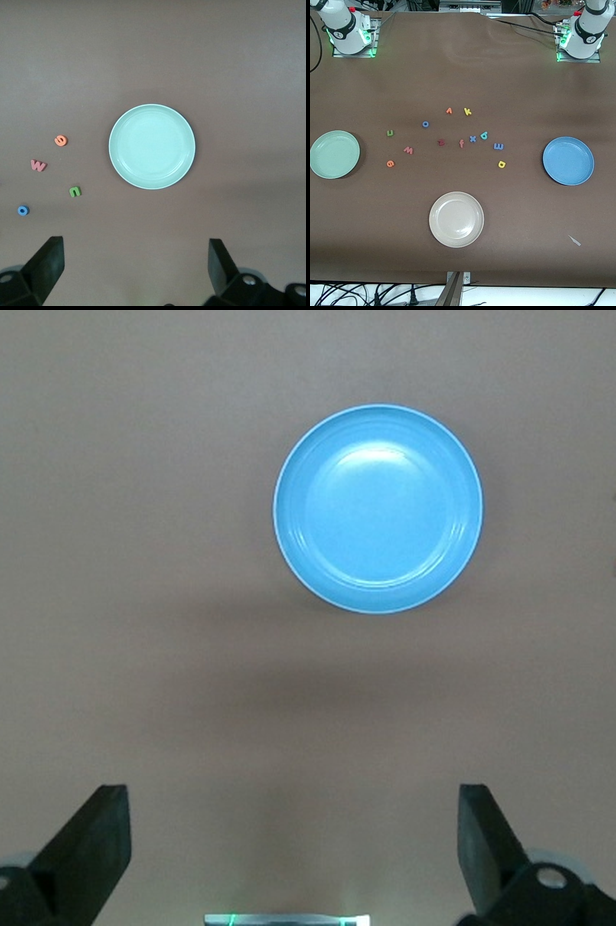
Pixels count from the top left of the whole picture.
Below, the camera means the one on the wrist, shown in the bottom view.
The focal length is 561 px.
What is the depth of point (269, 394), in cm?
52.8
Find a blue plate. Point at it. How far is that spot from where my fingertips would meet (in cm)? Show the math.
Where the fingertips would meet: at (295, 797), depth ≈ 16.4 cm
Blue plate: at (378, 507), depth ≈ 54.1 cm
Forward = object depth − fingertip depth = 54.1 − 16.4 = 37.7 cm
Right of the fingertips ≈ 5.7 cm
Down from the fingertips ≈ -13.9 cm
Distance = √(forward² + right² + down²) = √(37.7² + 5.7² + (-13.9)²) = 40.6 cm
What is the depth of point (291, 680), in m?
0.585
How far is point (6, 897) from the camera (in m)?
0.100
